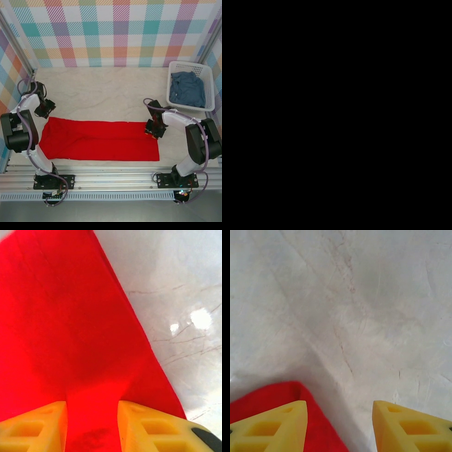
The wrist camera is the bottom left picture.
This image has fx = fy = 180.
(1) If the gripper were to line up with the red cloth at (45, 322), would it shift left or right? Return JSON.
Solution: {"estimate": "left"}
